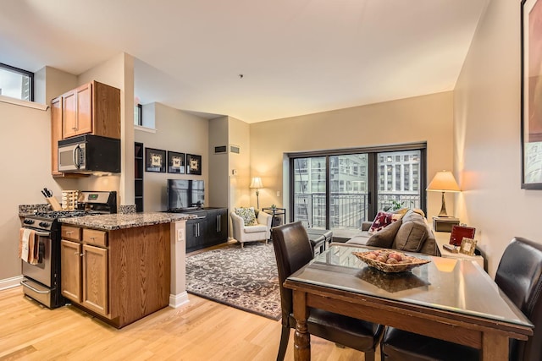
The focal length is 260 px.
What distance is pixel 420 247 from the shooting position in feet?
7.18

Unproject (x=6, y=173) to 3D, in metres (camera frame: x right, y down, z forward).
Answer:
(-3.26, -0.08, 3.15)

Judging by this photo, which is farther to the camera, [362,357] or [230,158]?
[230,158]

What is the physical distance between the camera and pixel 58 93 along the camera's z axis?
3.59 metres

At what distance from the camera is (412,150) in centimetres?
490

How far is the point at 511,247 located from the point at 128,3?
325 cm

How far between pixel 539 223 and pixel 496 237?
30.8 inches

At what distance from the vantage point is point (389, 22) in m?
2.55

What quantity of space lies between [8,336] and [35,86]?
3267 mm

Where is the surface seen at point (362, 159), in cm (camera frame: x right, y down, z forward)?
(192, -45, 539)

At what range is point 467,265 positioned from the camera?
1.52 m

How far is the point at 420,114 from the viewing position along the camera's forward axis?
457 cm

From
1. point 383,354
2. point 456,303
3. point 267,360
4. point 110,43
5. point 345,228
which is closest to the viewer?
point 456,303

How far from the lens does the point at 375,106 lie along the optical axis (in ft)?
16.4

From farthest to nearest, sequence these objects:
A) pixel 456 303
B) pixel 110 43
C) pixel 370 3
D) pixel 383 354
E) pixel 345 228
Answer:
pixel 345 228
pixel 110 43
pixel 370 3
pixel 383 354
pixel 456 303

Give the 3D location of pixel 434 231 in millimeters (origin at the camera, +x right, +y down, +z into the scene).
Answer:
(2148, 666, 3354)

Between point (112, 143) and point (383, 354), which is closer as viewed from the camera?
point (383, 354)

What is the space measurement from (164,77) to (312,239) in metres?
3.24

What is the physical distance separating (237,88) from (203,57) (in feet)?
3.34

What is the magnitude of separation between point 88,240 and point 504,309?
2897mm

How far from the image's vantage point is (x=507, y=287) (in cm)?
116

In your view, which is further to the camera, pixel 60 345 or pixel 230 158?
pixel 230 158

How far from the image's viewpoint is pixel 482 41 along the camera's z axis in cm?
242
